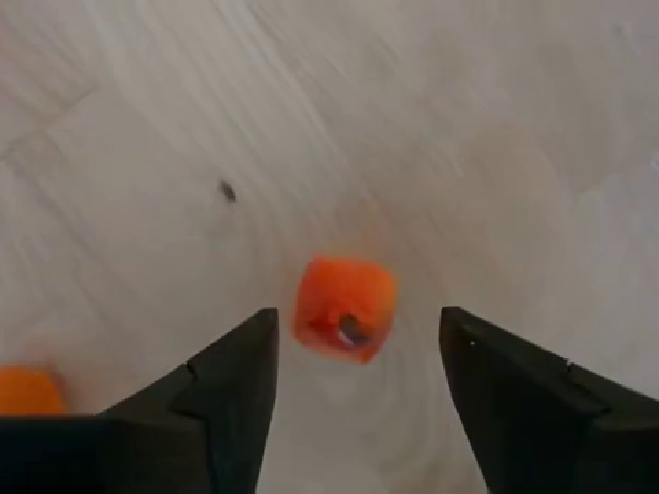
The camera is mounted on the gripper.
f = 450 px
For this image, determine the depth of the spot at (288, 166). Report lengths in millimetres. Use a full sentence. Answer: The depth of the spot at (288, 166) is 127 mm.
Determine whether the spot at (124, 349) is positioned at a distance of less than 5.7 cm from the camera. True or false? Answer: False.
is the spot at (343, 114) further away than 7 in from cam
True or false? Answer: False.
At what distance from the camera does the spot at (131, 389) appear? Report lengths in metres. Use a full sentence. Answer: Seen from the camera, the spot at (131, 389) lies at a depth of 0.134 m.
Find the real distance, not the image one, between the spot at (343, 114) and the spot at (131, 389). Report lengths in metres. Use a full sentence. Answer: The distance of the spot at (343, 114) from the spot at (131, 389) is about 0.105 m.
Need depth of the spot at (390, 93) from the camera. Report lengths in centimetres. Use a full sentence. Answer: The distance between the lens and the spot at (390, 93) is 12.5 cm.
